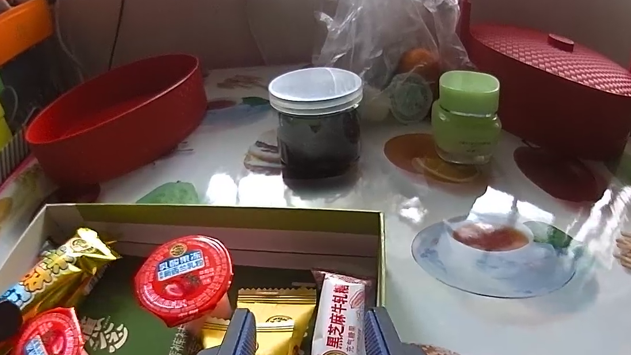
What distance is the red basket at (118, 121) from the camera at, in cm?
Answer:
26 centimeters
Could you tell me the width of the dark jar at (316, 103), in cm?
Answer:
6 centimeters
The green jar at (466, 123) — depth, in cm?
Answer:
23 centimeters
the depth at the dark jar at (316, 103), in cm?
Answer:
23 centimeters
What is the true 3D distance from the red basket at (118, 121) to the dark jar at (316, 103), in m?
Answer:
0.17 meters
